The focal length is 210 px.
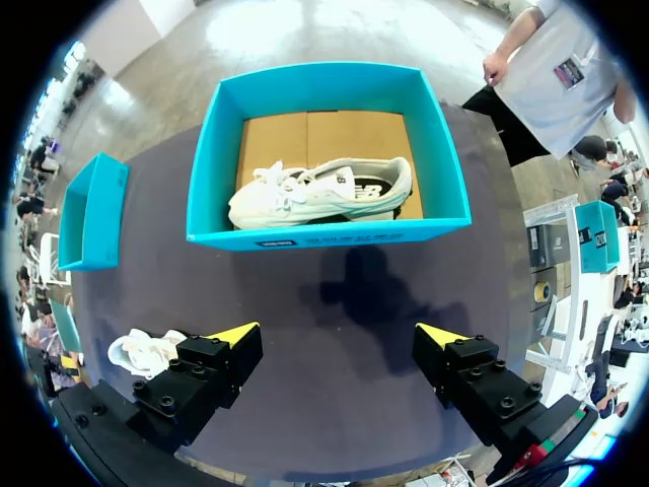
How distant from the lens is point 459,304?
1.195ft

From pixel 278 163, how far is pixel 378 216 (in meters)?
0.17

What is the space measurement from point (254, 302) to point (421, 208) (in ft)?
1.16

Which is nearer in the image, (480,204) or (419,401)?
(419,401)

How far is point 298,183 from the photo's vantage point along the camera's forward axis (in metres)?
0.28

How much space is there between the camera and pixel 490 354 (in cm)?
6.4

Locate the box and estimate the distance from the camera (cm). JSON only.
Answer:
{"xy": [325, 192], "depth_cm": 26.3}

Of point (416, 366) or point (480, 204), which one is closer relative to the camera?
point (416, 366)

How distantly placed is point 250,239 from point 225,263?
154 mm

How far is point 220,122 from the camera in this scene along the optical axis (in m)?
0.28

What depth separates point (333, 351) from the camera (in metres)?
0.35

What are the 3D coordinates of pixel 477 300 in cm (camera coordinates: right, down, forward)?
(28.6, 10.6, 36.6)

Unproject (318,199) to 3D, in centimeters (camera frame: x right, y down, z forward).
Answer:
(-2.5, -6.4, 26.7)

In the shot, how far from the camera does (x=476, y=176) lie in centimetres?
39.2

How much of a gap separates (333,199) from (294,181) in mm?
61

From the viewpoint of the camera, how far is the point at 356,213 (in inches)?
12.02

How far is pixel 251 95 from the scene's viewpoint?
31.1 cm

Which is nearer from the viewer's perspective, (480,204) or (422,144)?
(422,144)
